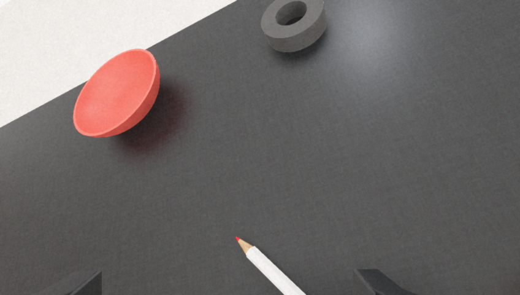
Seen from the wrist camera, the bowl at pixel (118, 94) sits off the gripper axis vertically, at 12.0 cm up.
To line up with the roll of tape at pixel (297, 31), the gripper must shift right.
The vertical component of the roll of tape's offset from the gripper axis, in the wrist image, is 16.2 cm up.
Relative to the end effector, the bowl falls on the left.
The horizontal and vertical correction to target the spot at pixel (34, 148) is 28.5 cm left and 5.3 cm up.
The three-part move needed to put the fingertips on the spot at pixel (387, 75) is 11.9 cm right, 11.5 cm up and 10.7 cm forward.
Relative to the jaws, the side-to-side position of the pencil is 2.2 cm right.
